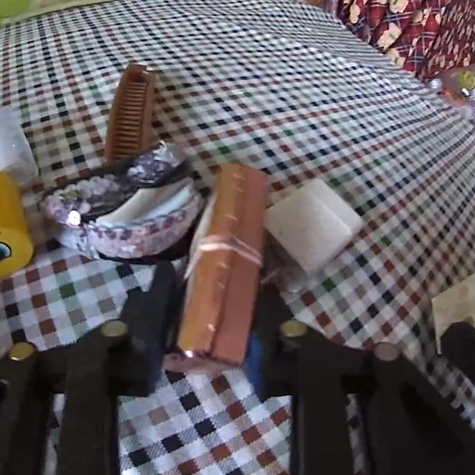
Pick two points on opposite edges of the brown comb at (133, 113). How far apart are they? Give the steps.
Real size ≈ 2.6 cm
Edge pixels: (109, 110), (152, 116)
Size in the image = √((152 - 109)² + (116 - 110)²) = 43 px
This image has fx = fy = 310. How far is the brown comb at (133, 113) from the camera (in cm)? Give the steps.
Distance from the camera = focal length · real size / size in the image = 310 · 2.6 / 43 = 18.7 cm
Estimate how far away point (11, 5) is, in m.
0.259
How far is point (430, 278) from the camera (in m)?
0.142
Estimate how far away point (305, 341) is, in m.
0.072
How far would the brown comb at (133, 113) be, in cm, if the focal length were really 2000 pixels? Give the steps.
Distance from the camera = focal length · real size / size in the image = 2000 · 2.6 / 43 = 120.9 cm
